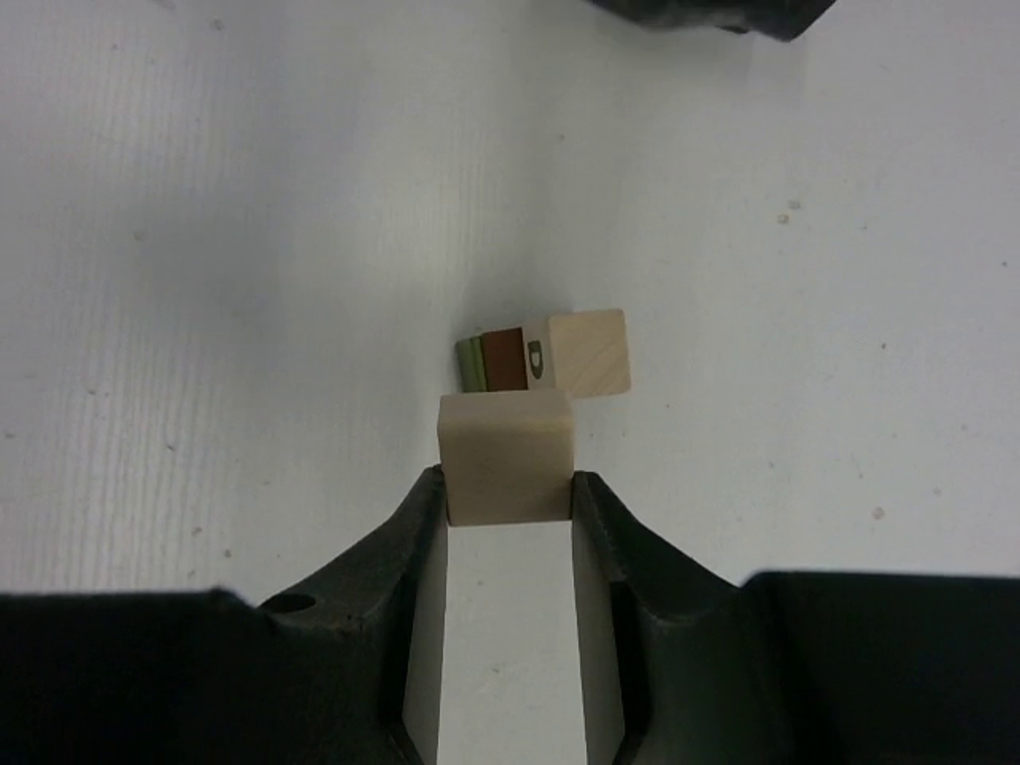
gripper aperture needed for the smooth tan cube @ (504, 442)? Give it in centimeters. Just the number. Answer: 2.9
